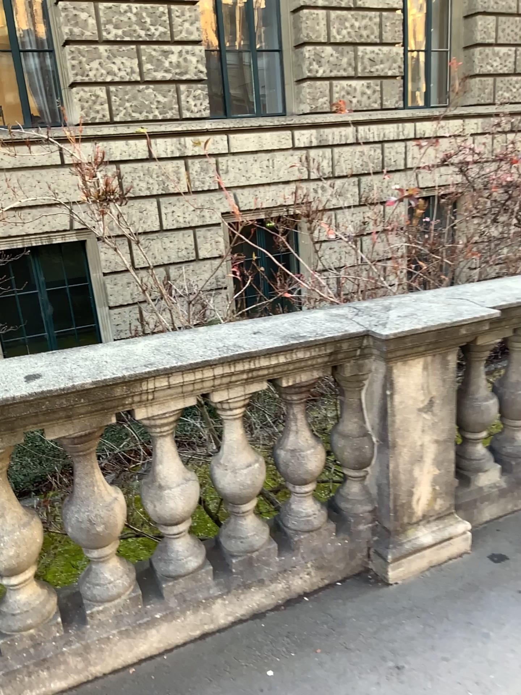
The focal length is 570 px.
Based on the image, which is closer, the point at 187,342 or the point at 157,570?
the point at 187,342

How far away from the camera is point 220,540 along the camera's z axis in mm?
2115

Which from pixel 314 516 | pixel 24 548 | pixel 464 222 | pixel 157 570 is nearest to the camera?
pixel 24 548

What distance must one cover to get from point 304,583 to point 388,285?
121 centimetres

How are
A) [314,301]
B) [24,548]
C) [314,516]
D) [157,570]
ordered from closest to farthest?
[24,548] → [157,570] → [314,516] → [314,301]

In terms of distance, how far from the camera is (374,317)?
201 cm

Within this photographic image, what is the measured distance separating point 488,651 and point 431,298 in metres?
1.24

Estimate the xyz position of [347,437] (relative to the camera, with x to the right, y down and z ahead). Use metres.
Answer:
(0.34, 0.38, 2.23)

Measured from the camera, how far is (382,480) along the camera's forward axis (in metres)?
2.19

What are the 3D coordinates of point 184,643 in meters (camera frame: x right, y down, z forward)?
(-0.26, 1.06, 2.00)

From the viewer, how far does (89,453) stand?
5.84 feet

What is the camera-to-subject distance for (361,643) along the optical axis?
76.8 inches

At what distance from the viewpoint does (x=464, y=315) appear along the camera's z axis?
2023 millimetres

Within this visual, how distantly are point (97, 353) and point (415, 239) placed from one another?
1.47 metres

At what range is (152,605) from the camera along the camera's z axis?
6.34 feet

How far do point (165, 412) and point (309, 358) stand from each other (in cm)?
50

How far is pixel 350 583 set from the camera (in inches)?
88.3

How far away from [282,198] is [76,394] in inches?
77.2

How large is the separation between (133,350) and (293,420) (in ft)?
2.17

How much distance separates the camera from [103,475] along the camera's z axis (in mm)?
1856

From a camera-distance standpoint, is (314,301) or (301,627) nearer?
(301,627)

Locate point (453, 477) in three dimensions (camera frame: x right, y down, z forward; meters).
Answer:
(0.85, 0.60, 2.51)
